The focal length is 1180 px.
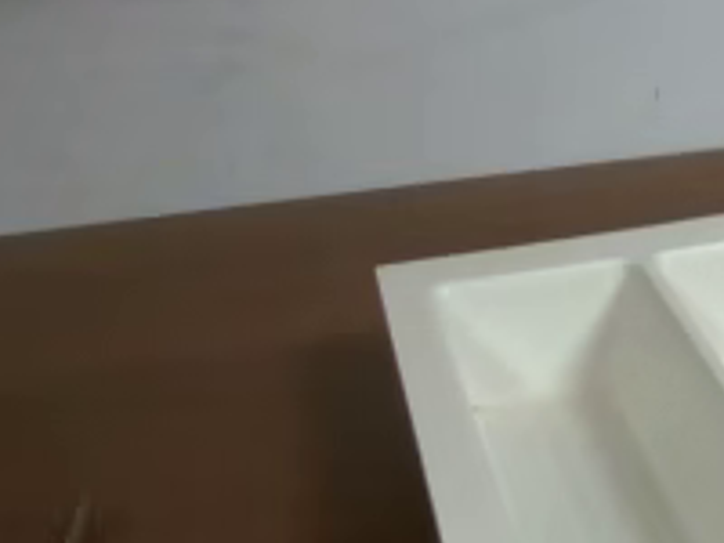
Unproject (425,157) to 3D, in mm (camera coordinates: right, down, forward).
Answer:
(33, -57, 615)

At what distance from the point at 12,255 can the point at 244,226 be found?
0.385 feet

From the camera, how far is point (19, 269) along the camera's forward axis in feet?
1.92

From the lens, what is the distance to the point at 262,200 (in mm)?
622

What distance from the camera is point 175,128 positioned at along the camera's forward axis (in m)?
0.60

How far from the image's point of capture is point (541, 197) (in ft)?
1.93

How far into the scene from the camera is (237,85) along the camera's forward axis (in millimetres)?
598

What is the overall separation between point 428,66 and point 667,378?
0.25 m

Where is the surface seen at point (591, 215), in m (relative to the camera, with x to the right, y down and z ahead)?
(0.110, -0.026, 0.564)

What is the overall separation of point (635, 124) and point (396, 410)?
0.827ft

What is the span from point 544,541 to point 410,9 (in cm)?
31.0

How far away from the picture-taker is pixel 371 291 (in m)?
0.52

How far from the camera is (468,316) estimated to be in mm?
418

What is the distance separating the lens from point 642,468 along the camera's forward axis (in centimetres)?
38.6

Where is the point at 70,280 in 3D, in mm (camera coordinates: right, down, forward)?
(-138, 5, 567)

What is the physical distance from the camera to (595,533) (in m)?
0.36

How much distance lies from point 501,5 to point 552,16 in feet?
0.09
